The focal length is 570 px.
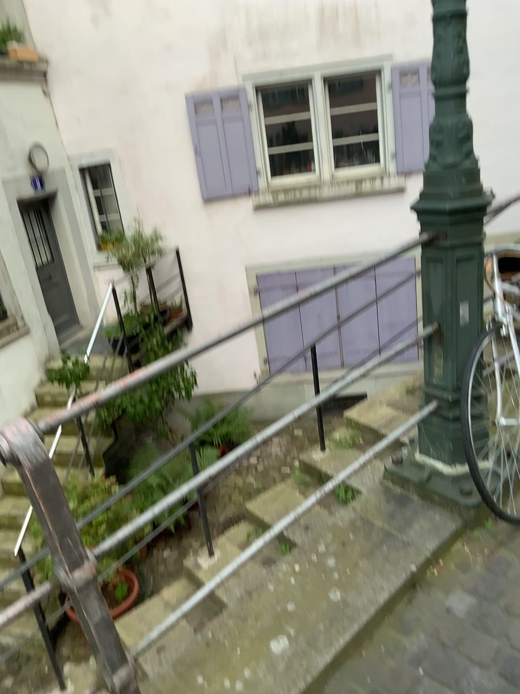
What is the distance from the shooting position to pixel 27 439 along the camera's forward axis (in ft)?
3.48

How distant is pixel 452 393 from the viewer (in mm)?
1996

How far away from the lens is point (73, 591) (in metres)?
1.20

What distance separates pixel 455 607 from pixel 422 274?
104 centimetres

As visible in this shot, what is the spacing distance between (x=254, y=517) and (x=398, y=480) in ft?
6.50

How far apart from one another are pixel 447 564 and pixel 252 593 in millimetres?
642

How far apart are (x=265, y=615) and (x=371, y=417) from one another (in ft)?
9.41

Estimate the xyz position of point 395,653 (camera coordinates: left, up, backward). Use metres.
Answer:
(-0.38, -0.87, -1.62)

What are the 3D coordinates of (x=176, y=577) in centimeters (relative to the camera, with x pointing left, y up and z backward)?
(56, -153, -378)

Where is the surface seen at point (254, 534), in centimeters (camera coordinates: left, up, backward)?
(4, -125, -381)

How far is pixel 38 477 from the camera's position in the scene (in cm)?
109

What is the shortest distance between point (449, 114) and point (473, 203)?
0.91 ft

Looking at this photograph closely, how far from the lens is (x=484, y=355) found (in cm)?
205

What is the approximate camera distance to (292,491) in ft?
13.1

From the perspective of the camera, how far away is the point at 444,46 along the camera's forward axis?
66.1 inches

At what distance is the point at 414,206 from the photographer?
1.84 metres

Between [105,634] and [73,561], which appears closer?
[73,561]

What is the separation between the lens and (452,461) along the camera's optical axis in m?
2.09

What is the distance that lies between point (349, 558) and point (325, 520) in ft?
0.66
